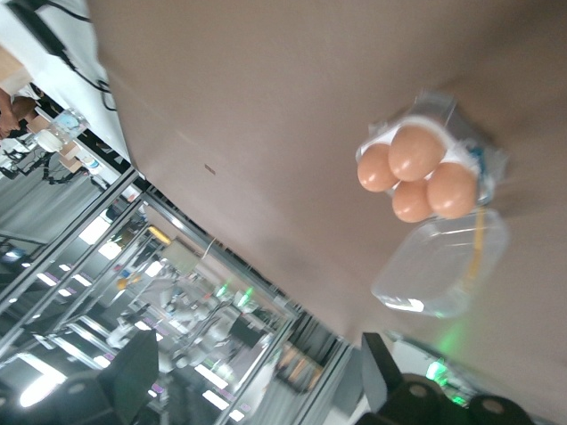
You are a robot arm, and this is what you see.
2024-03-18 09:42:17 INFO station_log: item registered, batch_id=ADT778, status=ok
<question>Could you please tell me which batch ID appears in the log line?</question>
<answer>The batch ID in the log line is ADT778.</answer>
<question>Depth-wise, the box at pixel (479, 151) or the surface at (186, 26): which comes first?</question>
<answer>The box at pixel (479, 151)</answer>
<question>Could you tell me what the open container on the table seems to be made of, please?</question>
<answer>It seems to be made of clear plastic.</answer>
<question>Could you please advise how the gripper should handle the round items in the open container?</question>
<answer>Gently, with a light grip.</answer>
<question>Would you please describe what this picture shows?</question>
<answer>A tilted view from a gripper camera shows brown eggs in an open clear carton on a brownish tabletop, with a metal-framed workspace and bright lights in the background.</answer>
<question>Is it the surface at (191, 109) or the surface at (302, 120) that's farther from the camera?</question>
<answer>The surface at (191, 109)</answer>
